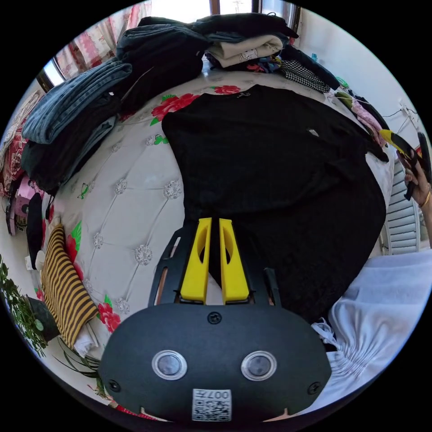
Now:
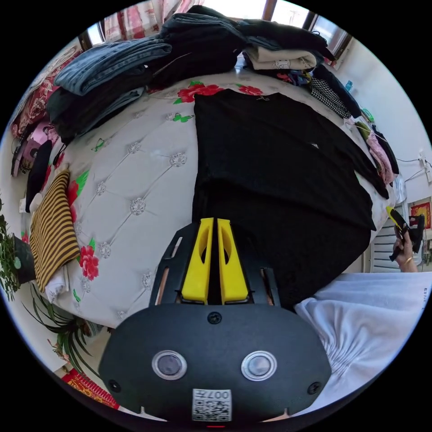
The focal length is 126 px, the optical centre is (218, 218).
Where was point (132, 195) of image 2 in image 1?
[134, 243]
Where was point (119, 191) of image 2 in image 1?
[119, 241]
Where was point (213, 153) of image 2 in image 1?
[211, 172]
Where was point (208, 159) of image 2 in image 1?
[208, 181]
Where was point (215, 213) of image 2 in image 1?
hidden
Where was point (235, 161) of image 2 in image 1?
[239, 175]
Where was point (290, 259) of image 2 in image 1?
[322, 266]
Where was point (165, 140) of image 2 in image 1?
[152, 169]
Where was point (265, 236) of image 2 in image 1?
[294, 252]
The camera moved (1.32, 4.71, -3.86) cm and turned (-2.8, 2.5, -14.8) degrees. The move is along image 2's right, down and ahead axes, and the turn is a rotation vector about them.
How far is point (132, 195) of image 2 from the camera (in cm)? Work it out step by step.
Same point in image 1: (134, 243)
Lens distortion: too large to triangulate
Estimated depth ≈ 25.3 cm
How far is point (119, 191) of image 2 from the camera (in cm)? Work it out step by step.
Same point in image 1: (119, 241)
Lens distortion: too large to triangulate
Estimated depth ≈ 25.2 cm
